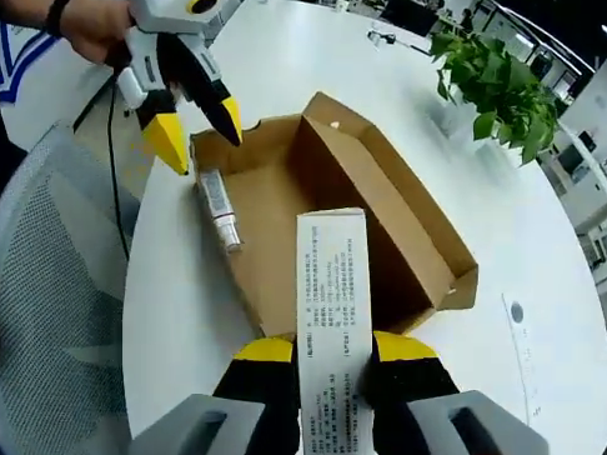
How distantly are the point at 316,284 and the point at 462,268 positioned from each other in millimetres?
329

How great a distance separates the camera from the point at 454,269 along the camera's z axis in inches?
13.38

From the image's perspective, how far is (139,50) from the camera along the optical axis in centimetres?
14.0

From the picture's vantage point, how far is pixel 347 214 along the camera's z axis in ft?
0.336

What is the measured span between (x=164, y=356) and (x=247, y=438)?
0.247 meters

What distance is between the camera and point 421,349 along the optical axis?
0.084 metres

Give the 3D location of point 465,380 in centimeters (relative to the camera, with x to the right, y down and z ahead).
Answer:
(21.8, 22.0, 27.1)

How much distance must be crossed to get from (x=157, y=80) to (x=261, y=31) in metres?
0.767

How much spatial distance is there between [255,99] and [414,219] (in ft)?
1.235

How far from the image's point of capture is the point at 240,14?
0.797 m

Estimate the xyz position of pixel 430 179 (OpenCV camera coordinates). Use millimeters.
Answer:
(244, -93, 461)

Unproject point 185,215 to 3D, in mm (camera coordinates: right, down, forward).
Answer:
(-156, -14, 322)

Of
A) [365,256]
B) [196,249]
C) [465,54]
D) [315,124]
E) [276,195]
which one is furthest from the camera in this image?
[465,54]

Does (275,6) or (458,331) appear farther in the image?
(275,6)

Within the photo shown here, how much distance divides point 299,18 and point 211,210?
104.2 cm

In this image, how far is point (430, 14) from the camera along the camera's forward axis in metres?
1.766

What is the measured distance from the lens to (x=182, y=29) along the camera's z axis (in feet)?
0.552

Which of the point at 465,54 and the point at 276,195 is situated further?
the point at 465,54

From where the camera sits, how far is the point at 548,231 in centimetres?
48.9

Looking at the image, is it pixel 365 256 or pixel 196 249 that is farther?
pixel 196 249

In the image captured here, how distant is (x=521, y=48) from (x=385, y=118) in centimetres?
616.8

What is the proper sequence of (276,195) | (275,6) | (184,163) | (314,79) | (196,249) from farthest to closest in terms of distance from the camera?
(275,6), (314,79), (276,195), (196,249), (184,163)

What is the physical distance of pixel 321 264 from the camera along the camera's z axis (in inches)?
3.83
